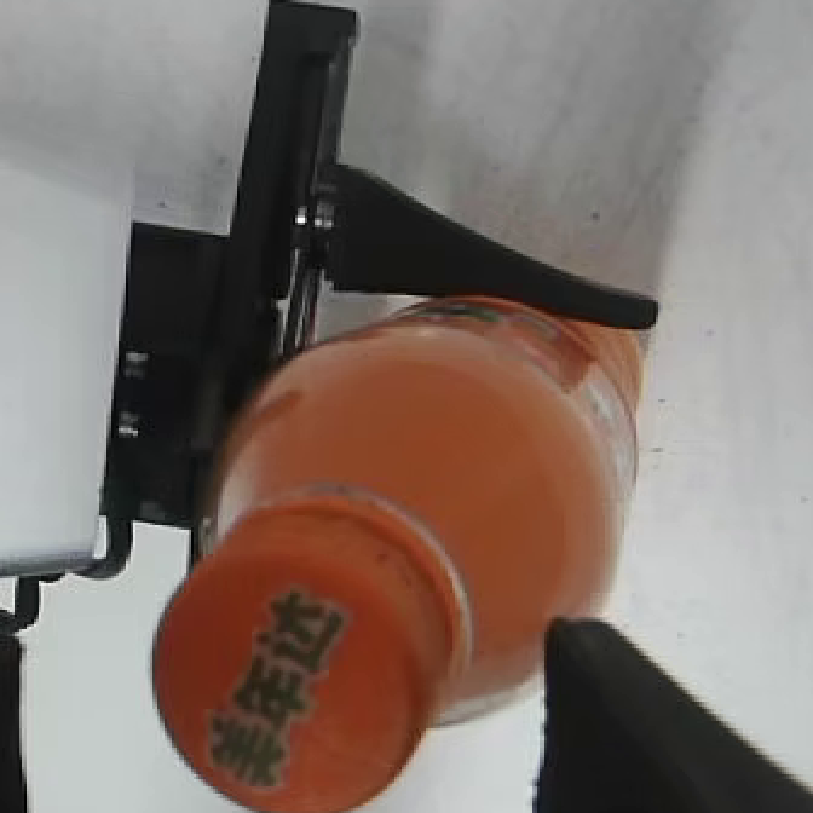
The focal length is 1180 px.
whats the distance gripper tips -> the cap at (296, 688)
0.6 cm
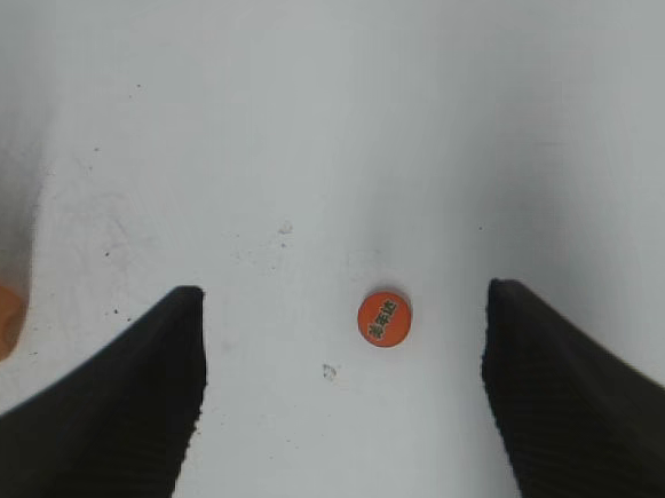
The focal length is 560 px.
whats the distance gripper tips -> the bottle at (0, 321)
28.5 cm
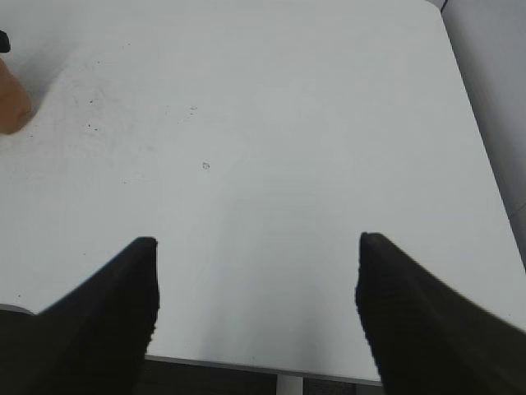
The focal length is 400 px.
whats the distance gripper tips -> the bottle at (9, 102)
37.0 cm
